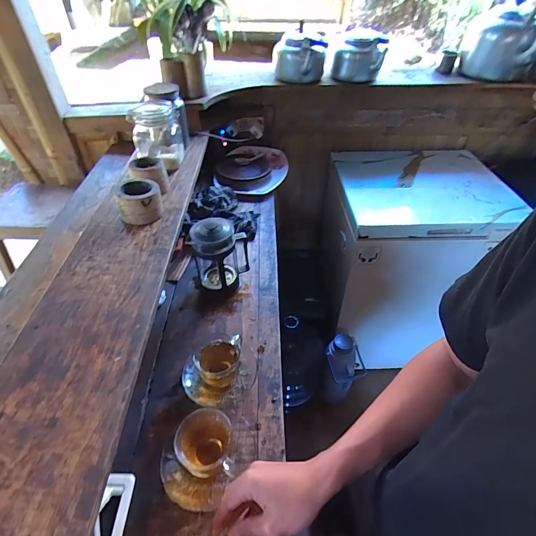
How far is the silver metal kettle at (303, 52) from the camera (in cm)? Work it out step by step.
Edge pixels: (301, 20), (301, 84)
Actual size ≈ 21.2 cm
Size in the image = 84 - 20 = 64 px
Focal length ≈ 330 px
Depth = focal length · actual size / size in the image = 330 · 21.2 / 64 = 109.3 cm
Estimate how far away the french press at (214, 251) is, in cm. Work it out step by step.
Edge pixels: (216, 217), (216, 294)
Actual size ≈ 16.6 cm
Size in the image = 294 - 217 = 77 px
Depth = focal length · actual size / size in the image = 330 · 16.6 / 77 = 71.1 cm
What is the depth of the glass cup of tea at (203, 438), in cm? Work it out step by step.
Edge pixels: (203, 407), (203, 478)
Actual size ≈ 10.3 cm
Size in the image = 478 - 407 = 71 px
Depth = focal length · actual size / size in the image = 330 · 10.3 / 71 = 47.9 cm
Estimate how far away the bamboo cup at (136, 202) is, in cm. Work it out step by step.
Edge pixels: (116, 201), (162, 201)
Actual size ≈ 10.0 cm
Size in the image = 162 - 116 = 46 px
Depth = focal length · actual size / size in the image = 330 · 10.0 / 46 = 71.7 cm
